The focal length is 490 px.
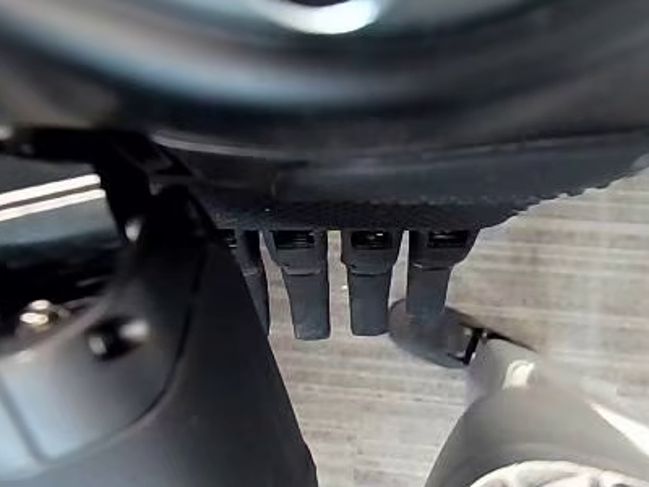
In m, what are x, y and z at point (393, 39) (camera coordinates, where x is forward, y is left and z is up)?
(0.051, -0.007, 0.021)

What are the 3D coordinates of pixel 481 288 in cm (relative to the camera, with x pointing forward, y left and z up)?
(59.3, -19.5, -5.6)

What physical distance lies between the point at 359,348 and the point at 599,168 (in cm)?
57.7

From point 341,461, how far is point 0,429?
626mm

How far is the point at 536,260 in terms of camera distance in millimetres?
583

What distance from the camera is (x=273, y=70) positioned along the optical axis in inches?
2.09

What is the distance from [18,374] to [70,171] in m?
0.02

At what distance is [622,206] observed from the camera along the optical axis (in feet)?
1.87

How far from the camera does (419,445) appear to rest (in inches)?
23.81

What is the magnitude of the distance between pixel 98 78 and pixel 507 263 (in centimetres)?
59.3

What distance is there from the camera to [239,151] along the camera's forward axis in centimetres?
6.2

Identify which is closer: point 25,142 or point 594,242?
point 25,142

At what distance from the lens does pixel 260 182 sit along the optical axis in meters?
0.07

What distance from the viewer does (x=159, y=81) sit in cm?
5.3

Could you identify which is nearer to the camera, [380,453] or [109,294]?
[109,294]

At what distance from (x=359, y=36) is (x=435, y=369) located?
23.75 inches

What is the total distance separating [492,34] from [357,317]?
147 mm

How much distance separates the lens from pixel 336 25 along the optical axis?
50 millimetres

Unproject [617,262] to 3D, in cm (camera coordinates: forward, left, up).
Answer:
(56.8, -35.7, -2.3)

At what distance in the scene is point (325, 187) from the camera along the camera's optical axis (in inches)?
2.80
